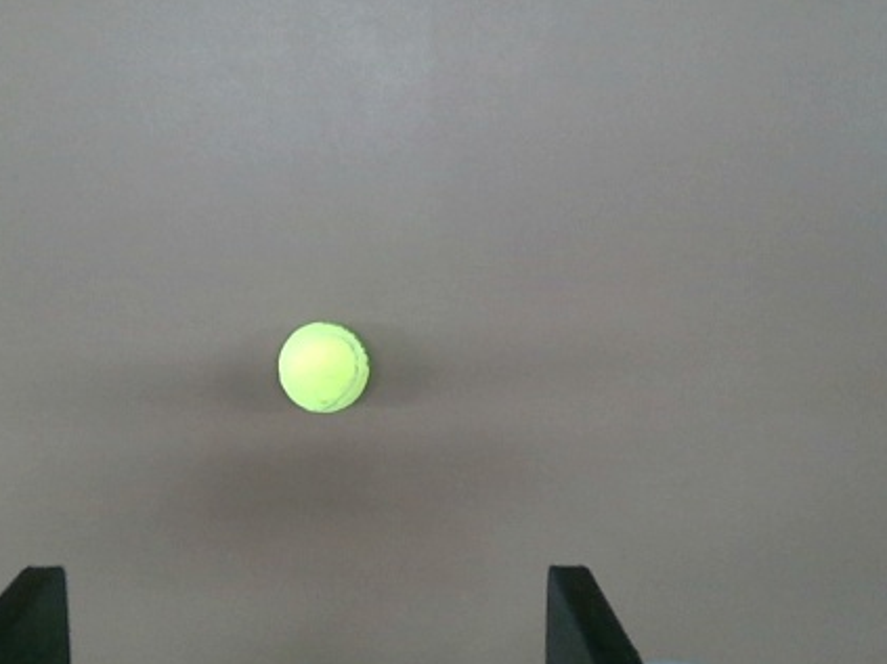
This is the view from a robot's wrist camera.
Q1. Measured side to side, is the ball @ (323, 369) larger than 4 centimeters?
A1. Yes

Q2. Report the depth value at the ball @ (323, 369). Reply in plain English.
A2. The range from the camera to the ball @ (323, 369) is 58.0 centimeters.

